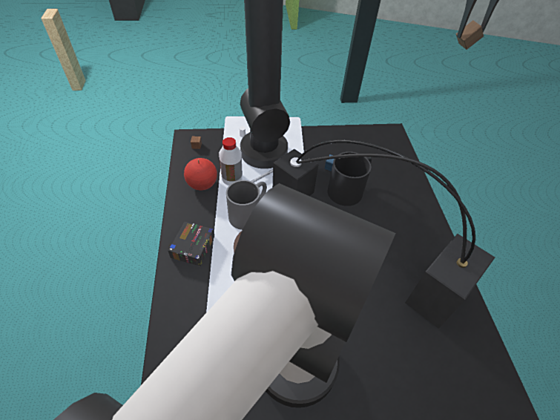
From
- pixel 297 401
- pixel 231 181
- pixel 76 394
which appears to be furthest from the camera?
pixel 76 394

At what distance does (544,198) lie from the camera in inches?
86.45

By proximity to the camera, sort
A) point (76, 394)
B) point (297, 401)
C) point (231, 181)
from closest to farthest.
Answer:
1. point (297, 401)
2. point (231, 181)
3. point (76, 394)

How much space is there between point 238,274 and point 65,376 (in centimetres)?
151.6

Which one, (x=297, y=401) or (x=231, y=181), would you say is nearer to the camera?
(x=297, y=401)

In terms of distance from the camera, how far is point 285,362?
321 mm

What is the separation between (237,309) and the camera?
0.310 m

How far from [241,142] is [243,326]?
0.727m

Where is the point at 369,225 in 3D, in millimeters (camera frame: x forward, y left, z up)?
(331, -78, -14)

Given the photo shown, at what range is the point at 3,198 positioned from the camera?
6.680 ft

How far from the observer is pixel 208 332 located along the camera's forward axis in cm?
30.8

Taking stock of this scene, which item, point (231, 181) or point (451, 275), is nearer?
point (451, 275)

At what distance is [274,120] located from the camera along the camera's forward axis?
867 millimetres

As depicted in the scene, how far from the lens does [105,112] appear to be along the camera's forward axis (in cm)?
253.7

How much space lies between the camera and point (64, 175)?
216.0 centimetres

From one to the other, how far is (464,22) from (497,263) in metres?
1.391

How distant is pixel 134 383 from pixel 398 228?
3.978ft

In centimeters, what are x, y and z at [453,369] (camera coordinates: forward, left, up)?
(67.1, -30.4, -28.0)

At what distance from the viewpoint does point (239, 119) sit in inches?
43.03

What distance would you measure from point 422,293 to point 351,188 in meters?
0.275

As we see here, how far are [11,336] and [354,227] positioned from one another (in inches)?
70.50

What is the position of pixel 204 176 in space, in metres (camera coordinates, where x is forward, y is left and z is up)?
(0.866, 0.172, 0.077)

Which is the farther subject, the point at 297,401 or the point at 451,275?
the point at 451,275
